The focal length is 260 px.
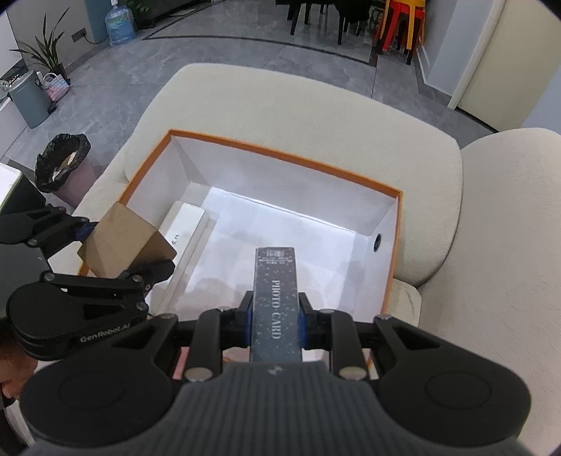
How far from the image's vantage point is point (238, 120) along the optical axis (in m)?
0.39

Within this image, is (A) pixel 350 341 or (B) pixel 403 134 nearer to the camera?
(A) pixel 350 341

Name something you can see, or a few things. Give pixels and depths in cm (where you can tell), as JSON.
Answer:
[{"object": "flat white box", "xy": [186, 223], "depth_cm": 33.1}, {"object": "black liner", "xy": [63, 165]}, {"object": "dark box labelled PHOTO CARD", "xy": [276, 298], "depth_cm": 12.1}, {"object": "cream sofa seat", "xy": [298, 102], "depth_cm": 39.3}]

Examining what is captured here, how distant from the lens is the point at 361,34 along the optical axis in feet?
5.66

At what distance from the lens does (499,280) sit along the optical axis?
0.22 metres

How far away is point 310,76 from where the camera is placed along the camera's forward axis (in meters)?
1.30

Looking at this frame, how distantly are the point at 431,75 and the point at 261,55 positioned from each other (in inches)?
43.34

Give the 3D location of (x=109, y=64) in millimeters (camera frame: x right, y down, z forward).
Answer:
(-1371, -1412, 1440)

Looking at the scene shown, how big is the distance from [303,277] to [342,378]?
0.27m

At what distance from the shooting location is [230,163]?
313mm

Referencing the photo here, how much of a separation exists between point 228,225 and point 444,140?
0.40 metres

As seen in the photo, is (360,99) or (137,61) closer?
(360,99)

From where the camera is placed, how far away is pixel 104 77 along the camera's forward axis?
1.33m

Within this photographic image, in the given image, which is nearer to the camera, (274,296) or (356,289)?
(274,296)

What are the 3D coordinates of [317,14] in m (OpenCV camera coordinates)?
(0.405, -2.317, 1.956)

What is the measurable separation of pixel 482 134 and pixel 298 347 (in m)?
1.86

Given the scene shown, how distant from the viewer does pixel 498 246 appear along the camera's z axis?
24.4 centimetres

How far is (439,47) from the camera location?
1032 millimetres
